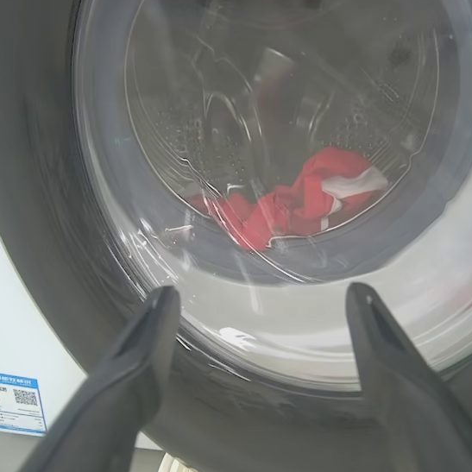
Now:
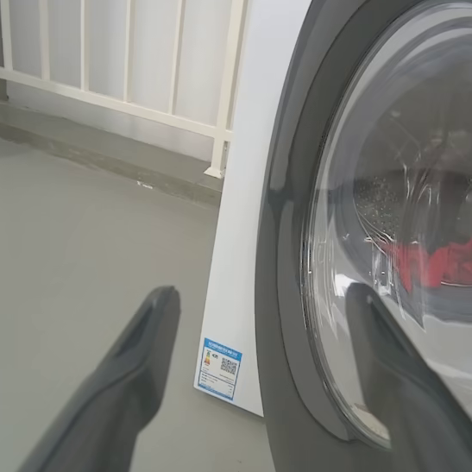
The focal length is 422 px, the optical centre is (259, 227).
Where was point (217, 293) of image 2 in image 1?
out of view
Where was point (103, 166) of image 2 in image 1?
out of view
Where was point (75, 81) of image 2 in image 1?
out of view
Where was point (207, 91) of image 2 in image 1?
out of view
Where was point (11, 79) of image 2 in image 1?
out of view
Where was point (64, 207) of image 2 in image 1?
out of view
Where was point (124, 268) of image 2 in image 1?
out of view
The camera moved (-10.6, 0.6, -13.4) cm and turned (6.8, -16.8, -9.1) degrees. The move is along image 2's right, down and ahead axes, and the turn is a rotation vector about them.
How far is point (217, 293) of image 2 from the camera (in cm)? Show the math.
Match in image 1: out of view, so can't triangulate
Estimated depth ≈ 60.0 cm
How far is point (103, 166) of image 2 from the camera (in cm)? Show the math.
Match in image 1: out of view, so can't triangulate
Estimated depth ≈ 140.4 cm
